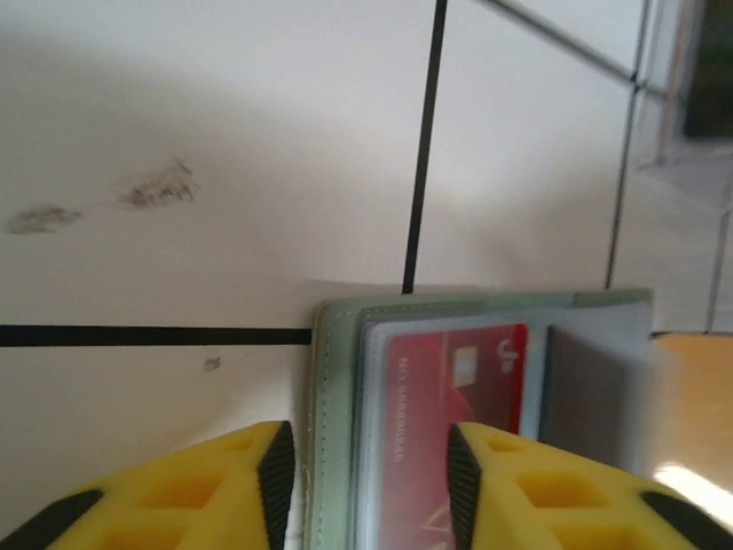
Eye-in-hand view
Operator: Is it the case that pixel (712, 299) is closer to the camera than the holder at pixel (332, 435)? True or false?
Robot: false
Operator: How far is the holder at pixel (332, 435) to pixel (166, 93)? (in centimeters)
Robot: 8.3 centimeters
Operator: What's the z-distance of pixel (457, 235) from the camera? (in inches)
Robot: 5.3 inches
